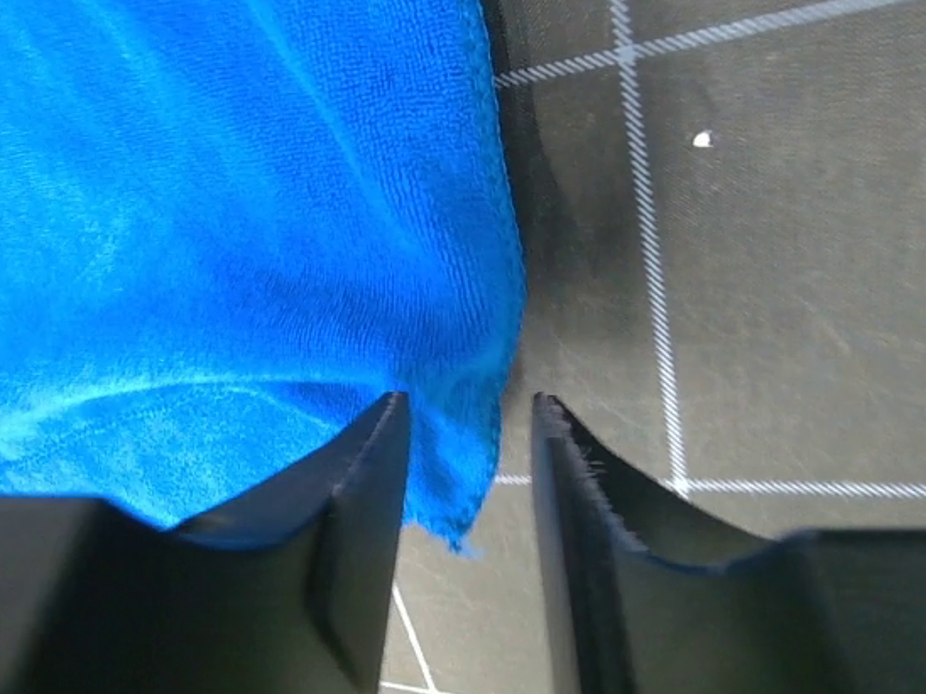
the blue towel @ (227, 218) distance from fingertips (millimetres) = 83
